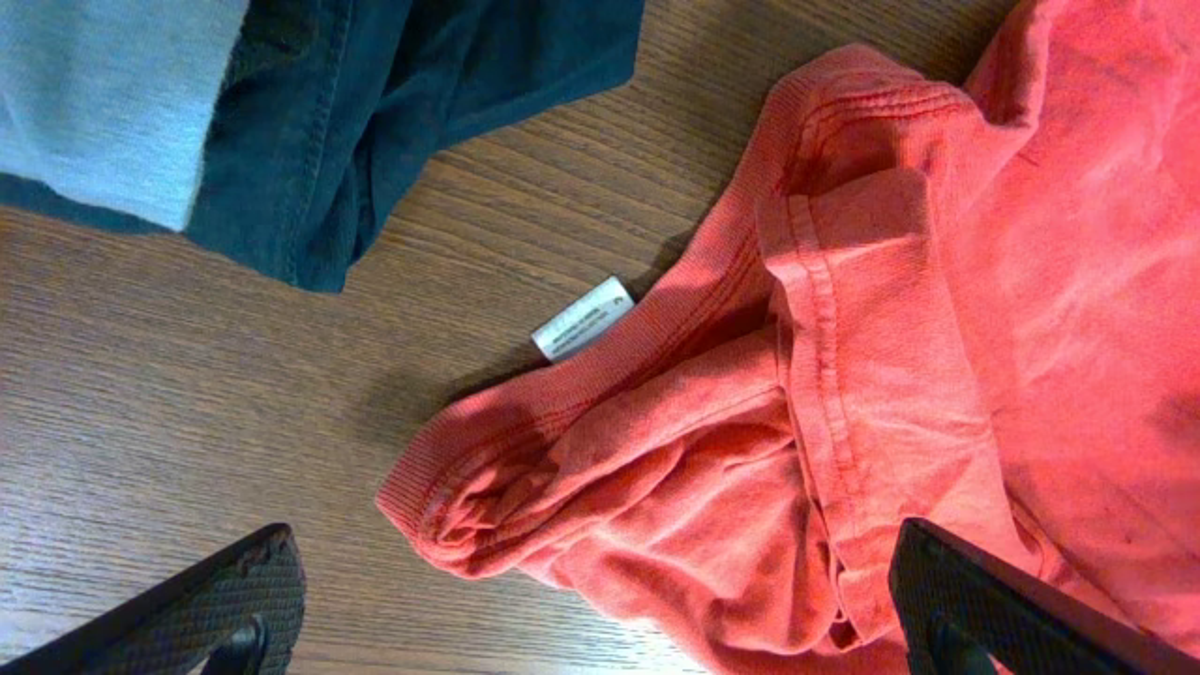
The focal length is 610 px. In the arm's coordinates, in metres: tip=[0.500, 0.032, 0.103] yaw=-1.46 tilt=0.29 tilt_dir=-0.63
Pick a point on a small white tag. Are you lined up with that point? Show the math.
Small white tag: at (593, 312)
Going straight down, the gripper lands at: (536, 365)
Error right in the picture: about 0.019 m
Error up in the picture: about 0.016 m
Picture right, in the arm's axes = (cos(yaw), sin(yaw)) = (cos(-1.46), sin(-1.46)) = (0.111, -0.994)
Picture up, in the arm's axes = (-sin(yaw), cos(yaw)) = (0.994, 0.111)
Move = error right * picture right + error up * picture up = 0.019 * (0.111, -0.994) + 0.016 * (0.994, 0.111) = (0.018, -0.017) m
Goal = tip + move = (0.500, 0.032) + (0.018, -0.017) = (0.518, 0.015) m
Length of the move = sqrt(0.018^2 + (-0.017)^2) = 0.025 m
Lined up (within 0.02 m)? 0.025 >= 0.02, so no
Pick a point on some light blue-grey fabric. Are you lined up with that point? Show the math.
Light blue-grey fabric: at (115, 64)
Going straight down, the gripper lands at: (536, 365)
Error right in the picture: about -0.073 m
Error up in the picture: about 0.075 m
Picture right, in the arm's axes = (cos(yaw), sin(yaw)) = (cos(-1.46), sin(-1.46)) = (0.111, -0.994)
Picture up, in the arm's axes = (-sin(yaw), cos(yaw)) = (0.994, 0.111)
Move = error right * picture right + error up * picture up = -0.073 * (0.111, -0.994) + 0.075 * (0.994, 0.111) = (0.066, 0.081) m
Goal = tip + move = (0.500, 0.032) + (0.066, 0.081) = (0.566, 0.113) m
Length of the move = sqrt(0.066^2 + 0.081^2) = 0.104 m
Lined up (within 0.02 m)? 0.104 >= 0.02, so no
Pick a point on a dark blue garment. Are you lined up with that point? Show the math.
Dark blue garment: at (409, 74)
Going straight down, the gripper lands at: (536, 365)
Error right in the picture: about -0.031 m
Error up in the picture: about 0.081 m
Picture right, in the arm's axes = (cos(yaw), sin(yaw)) = (cos(-1.46), sin(-1.46)) = (0.111, -0.994)
Picture up, in the arm's axes = (-sin(yaw), cos(yaw)) = (0.994, 0.111)
Move = error right * picture right + error up * picture up = -0.031 * (0.111, -0.994) + 0.081 * (0.994, 0.111) = (0.077, 0.040) m
Goal = tip + move = (0.500, 0.032) + (0.077, 0.040) = (0.577, 0.072) m
Length of the move = sqrt(0.077^2 + 0.040^2) = 0.087 m
Lined up (within 0.02 m)? 0.087 >= 0.02, so no
